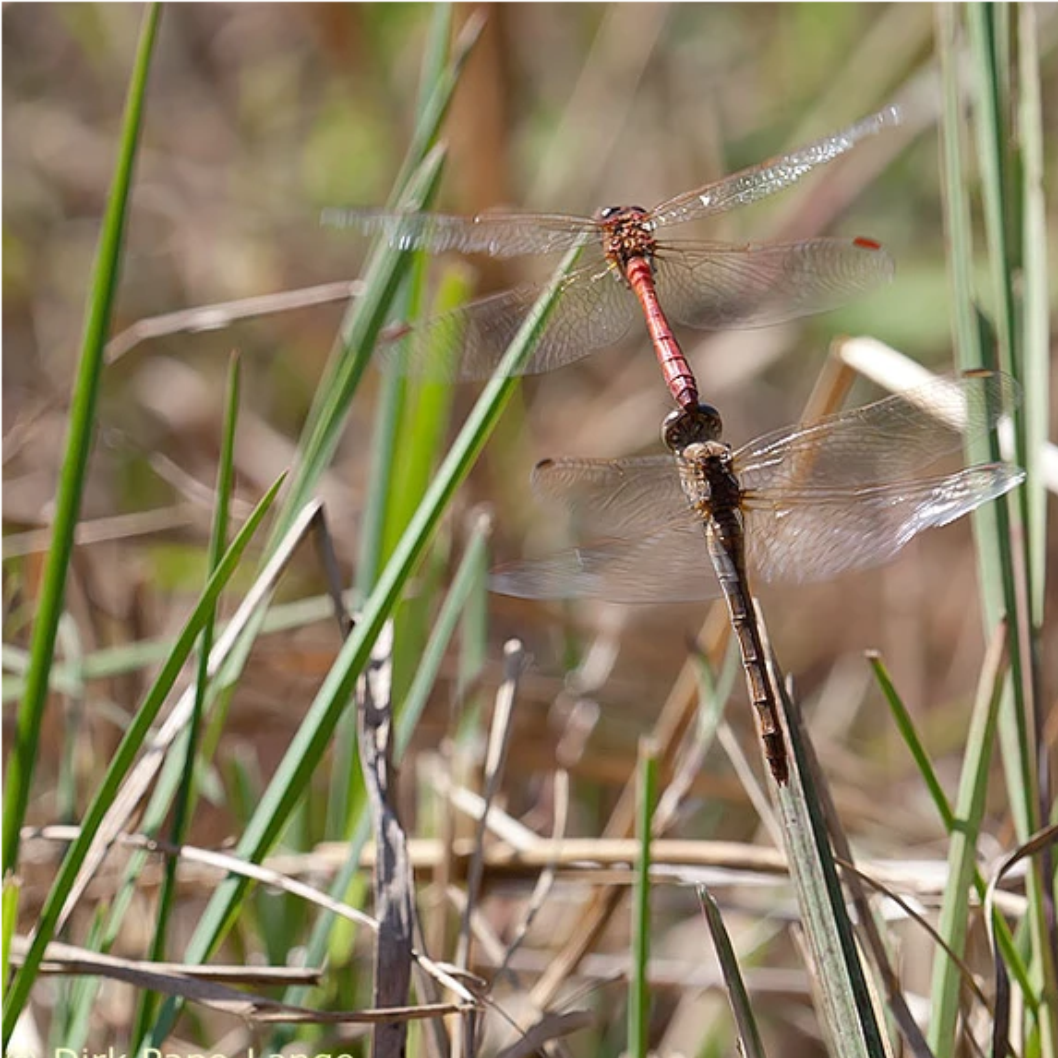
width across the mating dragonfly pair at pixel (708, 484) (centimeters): 5.9
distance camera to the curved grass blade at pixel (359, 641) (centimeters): 19.4
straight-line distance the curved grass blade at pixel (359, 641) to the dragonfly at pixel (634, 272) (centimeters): 5.9
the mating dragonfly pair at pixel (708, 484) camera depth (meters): 0.205
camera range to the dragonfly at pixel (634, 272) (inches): 9.2
